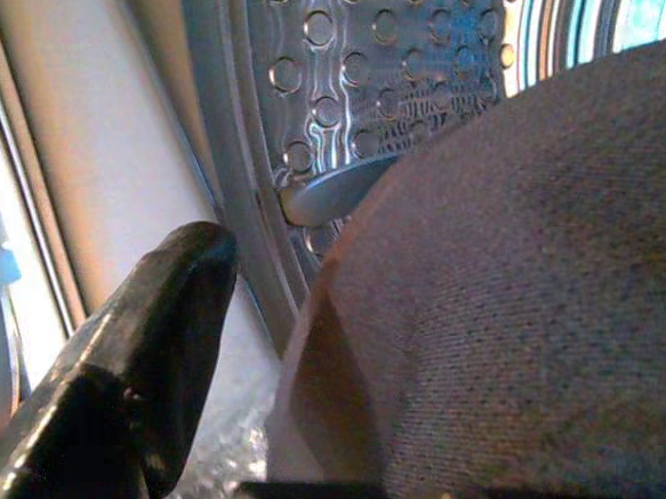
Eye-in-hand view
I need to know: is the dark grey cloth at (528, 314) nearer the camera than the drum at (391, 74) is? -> yep
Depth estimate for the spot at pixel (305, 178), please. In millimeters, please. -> 287 mm
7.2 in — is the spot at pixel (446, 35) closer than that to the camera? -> nope
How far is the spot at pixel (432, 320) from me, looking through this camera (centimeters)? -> 7.3 cm
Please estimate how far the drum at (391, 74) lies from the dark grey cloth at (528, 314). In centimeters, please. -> 32.7 cm
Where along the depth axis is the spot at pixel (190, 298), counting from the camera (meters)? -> 0.073 m
